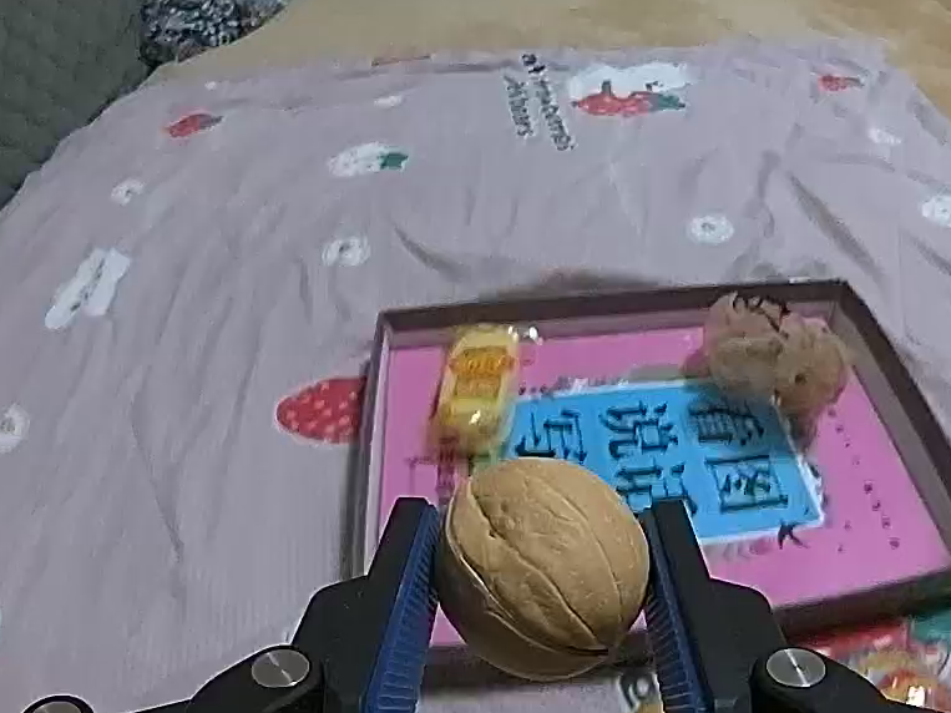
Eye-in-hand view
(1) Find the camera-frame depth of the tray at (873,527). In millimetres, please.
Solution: 366 millimetres
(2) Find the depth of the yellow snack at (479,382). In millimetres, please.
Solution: 424 millimetres
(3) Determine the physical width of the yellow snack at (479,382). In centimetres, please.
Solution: 4.3 centimetres
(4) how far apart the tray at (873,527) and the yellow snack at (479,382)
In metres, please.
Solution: 0.227 metres
